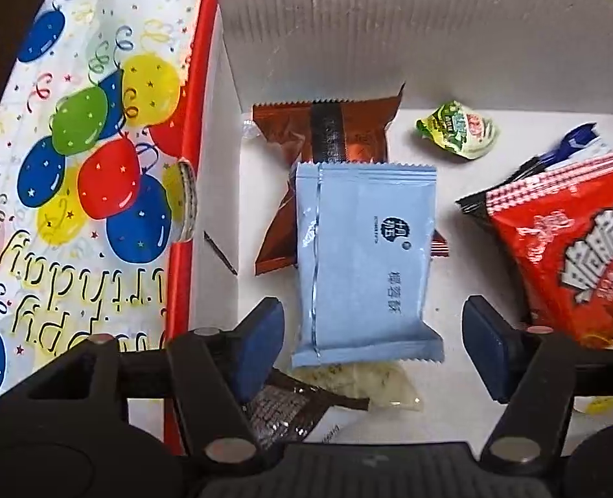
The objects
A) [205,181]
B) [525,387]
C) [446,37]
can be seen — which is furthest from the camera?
[446,37]

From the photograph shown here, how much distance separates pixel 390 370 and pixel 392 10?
166 millimetres

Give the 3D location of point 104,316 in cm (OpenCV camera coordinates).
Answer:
(-11.4, 4.0, 25.5)

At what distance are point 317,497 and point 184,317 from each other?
10.4 centimetres

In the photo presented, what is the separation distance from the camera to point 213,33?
0.609 ft

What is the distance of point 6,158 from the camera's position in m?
0.286

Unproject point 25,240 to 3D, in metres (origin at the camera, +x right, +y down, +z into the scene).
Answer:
(-0.178, 0.000, 0.270)

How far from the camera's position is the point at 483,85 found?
0.252 m

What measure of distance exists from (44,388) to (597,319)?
0.718 feet

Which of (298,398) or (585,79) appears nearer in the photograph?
(298,398)

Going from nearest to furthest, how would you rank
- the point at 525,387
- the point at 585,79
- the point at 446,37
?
the point at 525,387 < the point at 446,37 < the point at 585,79

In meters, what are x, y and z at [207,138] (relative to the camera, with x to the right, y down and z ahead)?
(-0.039, -0.042, 0.184)

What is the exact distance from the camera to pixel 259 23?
0.691 ft

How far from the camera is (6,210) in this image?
0.276 m

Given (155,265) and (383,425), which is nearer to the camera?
(383,425)

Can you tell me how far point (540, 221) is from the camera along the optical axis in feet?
0.662

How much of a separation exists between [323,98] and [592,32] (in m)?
0.155

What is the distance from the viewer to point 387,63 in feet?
0.783

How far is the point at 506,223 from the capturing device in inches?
8.05

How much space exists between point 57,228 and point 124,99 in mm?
92

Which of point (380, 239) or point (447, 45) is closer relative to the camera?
point (380, 239)

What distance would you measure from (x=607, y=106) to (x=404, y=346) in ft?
0.718

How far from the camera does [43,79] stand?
301 mm
